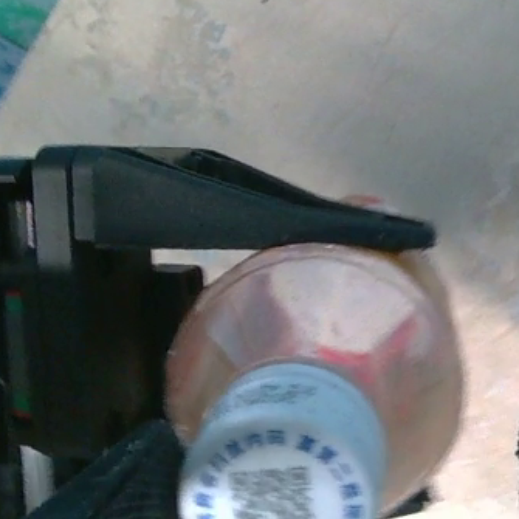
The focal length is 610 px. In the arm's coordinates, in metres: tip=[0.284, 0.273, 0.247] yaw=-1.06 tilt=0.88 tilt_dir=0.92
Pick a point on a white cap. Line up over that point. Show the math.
White cap: pixel (282, 499)
Going straight down, the gripper lands at: (349, 449)
Offset right in the image: about -0.005 m
Offset up in the image: about -0.006 m
Image right, in the arm's axes = (cos(yaw), sin(yaw)) = (cos(-1.06), sin(-1.06)) = (0.489, -0.872)
Image up, in the arm's axes = (-sin(yaw), cos(yaw)) = (0.872, 0.489)
Move = offset right * image right + offset up * image up = -0.005 * (0.489, -0.872) + (-0.006) * (0.872, 0.489) = (-0.008, 0.001) m
New position = tip + move = (0.284, 0.273) + (-0.008, 0.001) = (0.276, 0.274) m
Distance to move = sqrt((-0.008)^2 + 0.001^2) = 0.008 m
Lined up to begin with (within 0.02 m)? 0.008 < 0.02, so yes
